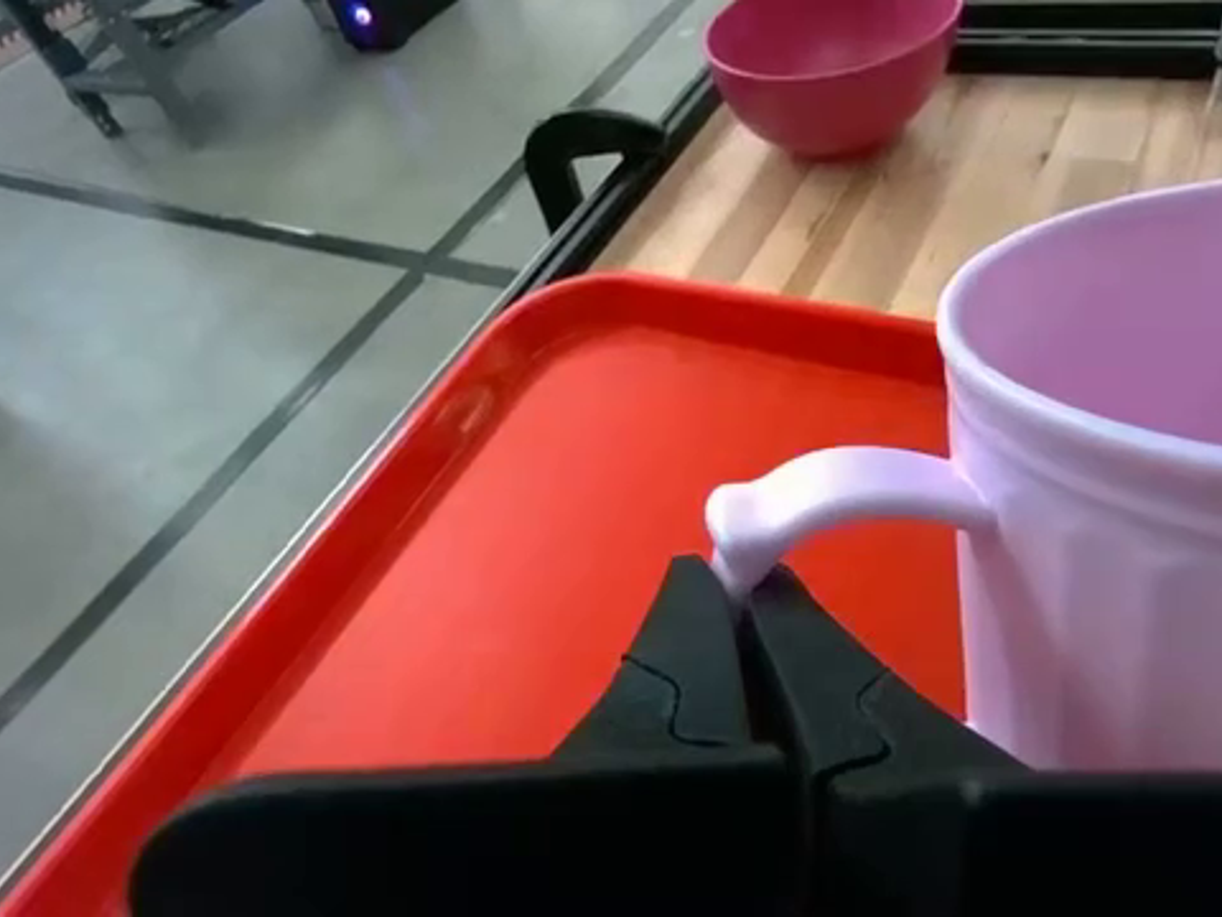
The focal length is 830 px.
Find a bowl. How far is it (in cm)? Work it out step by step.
Pixel: (815, 113)
Endpoints: (716, 80), (938, 80)
Apparent size = 938 - 716 = 222 px
True size ≈ 12.5 cm
Depth = focal length * true size / apparent size = 830 * 12.5 / 222 = 46.7 cm
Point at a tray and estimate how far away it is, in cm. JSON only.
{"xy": [426, 648], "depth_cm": 35.3}
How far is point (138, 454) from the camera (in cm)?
188.4
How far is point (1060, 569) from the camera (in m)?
0.089
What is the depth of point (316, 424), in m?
1.800
